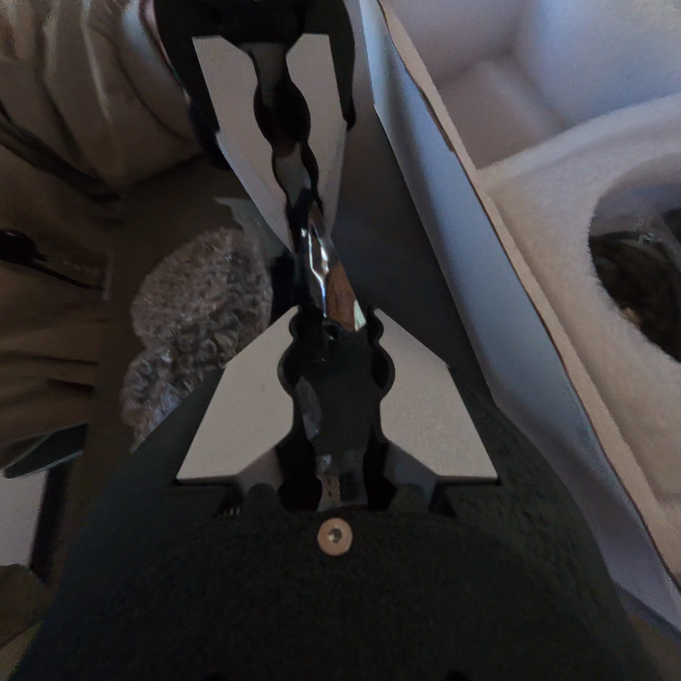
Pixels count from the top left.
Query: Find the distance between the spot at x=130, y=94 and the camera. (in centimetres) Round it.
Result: 26
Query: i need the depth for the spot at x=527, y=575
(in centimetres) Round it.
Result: 5
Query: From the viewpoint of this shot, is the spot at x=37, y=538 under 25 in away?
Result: No.
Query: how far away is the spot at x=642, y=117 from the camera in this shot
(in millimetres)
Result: 110
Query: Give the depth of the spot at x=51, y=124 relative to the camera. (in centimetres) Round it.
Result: 27
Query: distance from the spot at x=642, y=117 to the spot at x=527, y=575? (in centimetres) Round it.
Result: 16
